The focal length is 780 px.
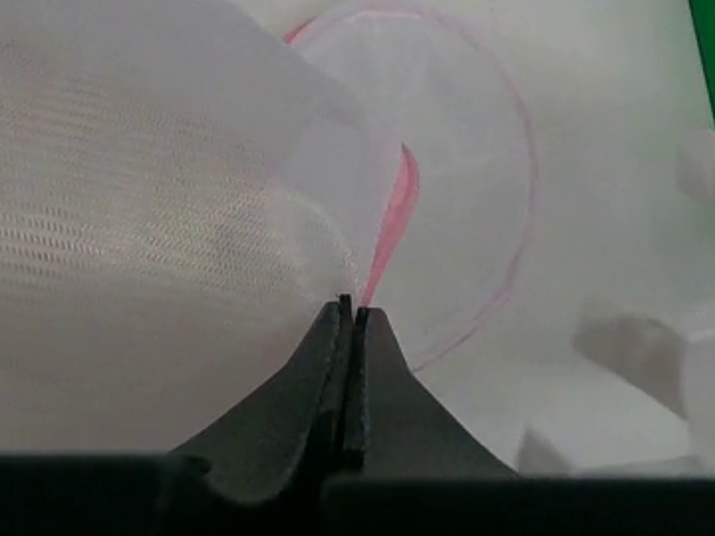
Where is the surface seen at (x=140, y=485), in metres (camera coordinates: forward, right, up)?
(0.035, -0.009, -0.009)

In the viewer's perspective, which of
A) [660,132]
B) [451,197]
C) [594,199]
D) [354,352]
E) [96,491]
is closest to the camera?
[96,491]

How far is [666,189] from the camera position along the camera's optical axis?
0.488m

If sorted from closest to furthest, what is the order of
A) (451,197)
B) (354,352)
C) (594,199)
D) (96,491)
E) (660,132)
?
1. (96,491)
2. (354,352)
3. (451,197)
4. (594,199)
5. (660,132)

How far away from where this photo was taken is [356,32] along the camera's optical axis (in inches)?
13.52

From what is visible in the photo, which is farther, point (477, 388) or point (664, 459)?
point (664, 459)

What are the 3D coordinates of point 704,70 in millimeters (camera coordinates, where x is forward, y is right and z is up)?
(515, 238, 135)

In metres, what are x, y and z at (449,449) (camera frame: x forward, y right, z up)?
(0.081, 0.010, -0.019)

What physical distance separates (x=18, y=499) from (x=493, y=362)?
1.231 feet

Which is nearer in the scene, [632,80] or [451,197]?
[451,197]

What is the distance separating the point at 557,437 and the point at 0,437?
0.936 ft

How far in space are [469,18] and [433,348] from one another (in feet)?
0.545

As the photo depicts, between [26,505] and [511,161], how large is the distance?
388 mm

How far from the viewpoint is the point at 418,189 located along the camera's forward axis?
36.5 cm

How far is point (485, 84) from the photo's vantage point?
39.3cm

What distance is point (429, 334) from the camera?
373 millimetres

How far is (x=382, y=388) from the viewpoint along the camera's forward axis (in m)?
0.101

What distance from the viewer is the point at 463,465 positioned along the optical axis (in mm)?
78

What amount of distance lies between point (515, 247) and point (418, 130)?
0.087 metres

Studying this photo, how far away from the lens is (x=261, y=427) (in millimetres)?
88

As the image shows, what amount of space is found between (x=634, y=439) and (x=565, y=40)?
242 mm

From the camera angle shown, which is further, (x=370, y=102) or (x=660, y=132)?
(x=660, y=132)

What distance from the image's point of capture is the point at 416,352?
0.368m
